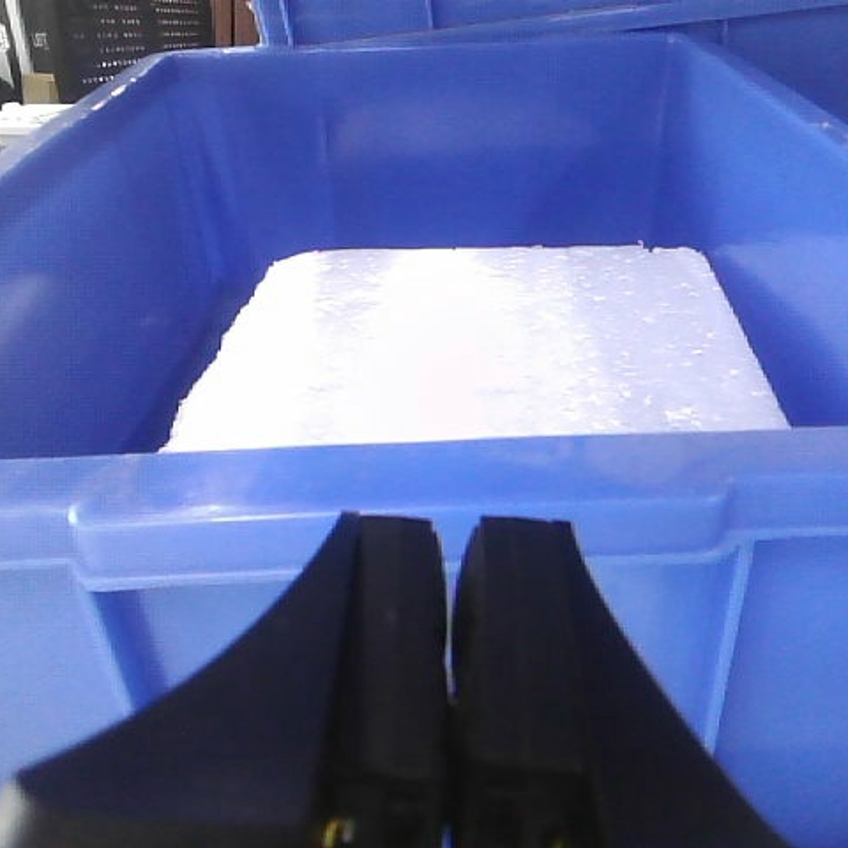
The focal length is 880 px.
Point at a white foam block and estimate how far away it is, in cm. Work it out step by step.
Position in the image: (359, 345)
Endpoints: (219, 352), (742, 332)
Size in the image = √((742 - 219)² + (352 - 332)²) = 523 px
True size ≈ 23.8 cm
Distance from the camera = focal length · true size / size in the image = 880 · 23.8 / 523 = 40.0 cm
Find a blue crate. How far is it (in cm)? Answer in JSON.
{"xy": [806, 578], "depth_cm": 18.9}
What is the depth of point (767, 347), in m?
0.399
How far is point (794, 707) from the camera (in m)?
0.214
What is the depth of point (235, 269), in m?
0.624
